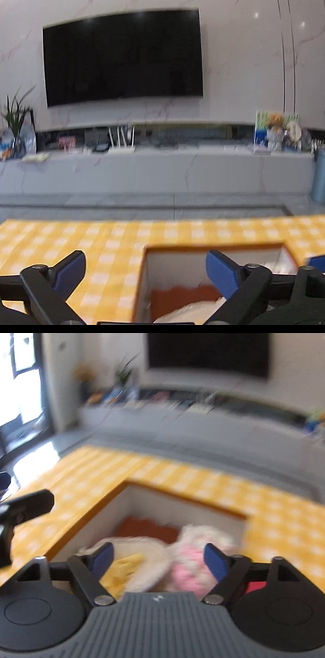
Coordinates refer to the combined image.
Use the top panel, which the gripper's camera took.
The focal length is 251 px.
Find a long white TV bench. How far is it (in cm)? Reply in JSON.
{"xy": [138, 172], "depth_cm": 178.8}
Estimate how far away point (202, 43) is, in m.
1.592
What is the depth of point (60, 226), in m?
0.637
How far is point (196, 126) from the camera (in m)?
1.875
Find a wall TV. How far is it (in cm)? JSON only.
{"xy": [123, 55], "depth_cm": 160.1}
